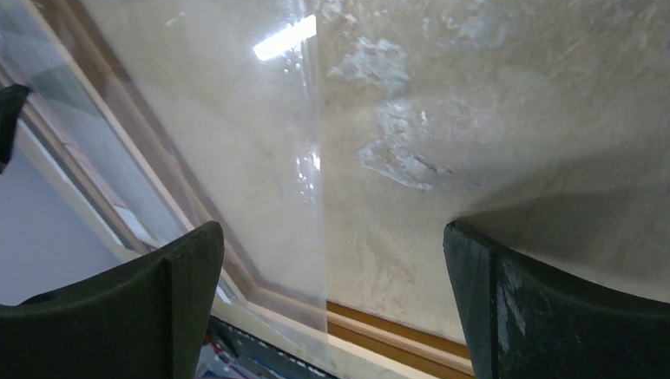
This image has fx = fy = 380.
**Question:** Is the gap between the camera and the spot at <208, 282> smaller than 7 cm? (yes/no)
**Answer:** no

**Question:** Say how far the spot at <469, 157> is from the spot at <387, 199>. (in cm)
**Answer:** 4.6 cm

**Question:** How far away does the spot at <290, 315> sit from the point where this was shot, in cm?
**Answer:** 31.8 cm

